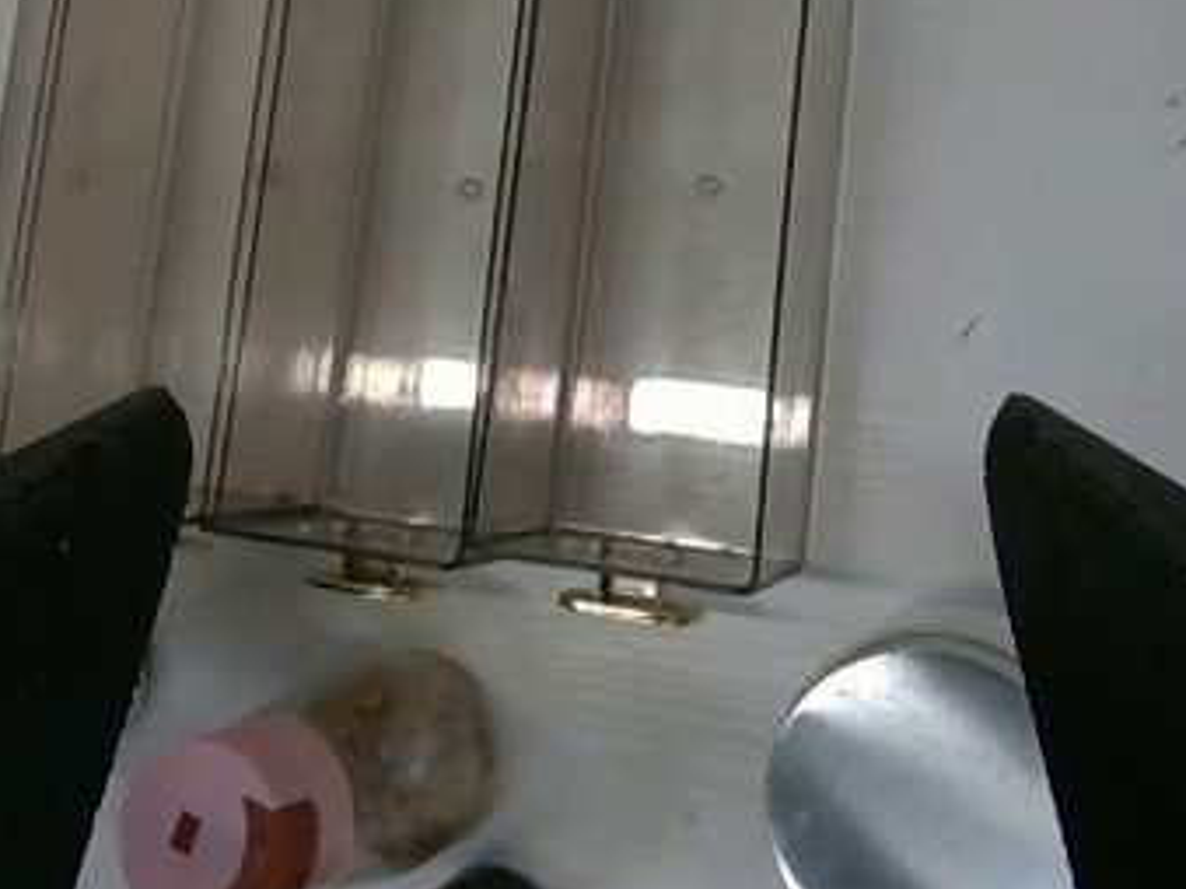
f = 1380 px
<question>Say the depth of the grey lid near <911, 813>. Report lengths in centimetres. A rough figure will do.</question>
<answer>23 cm</answer>
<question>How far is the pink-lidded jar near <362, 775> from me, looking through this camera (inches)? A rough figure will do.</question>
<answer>14 in</answer>
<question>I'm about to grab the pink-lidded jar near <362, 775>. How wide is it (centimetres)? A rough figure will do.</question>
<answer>5 cm</answer>
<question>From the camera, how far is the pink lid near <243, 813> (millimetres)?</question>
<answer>321 mm</answer>
